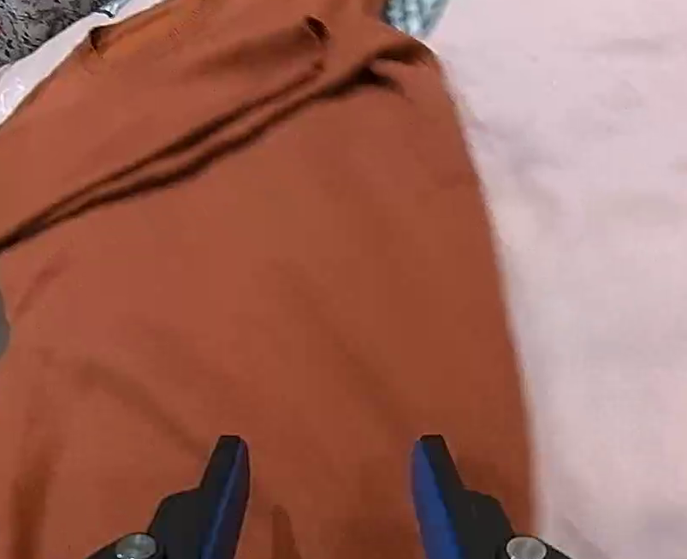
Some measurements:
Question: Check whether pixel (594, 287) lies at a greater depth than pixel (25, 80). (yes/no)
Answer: No

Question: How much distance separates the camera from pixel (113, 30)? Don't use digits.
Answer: Forty-seven centimetres

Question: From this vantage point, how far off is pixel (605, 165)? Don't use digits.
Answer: Seventeen centimetres

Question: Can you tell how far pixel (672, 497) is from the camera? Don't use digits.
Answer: Ten centimetres

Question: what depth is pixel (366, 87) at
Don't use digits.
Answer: Twenty-six centimetres

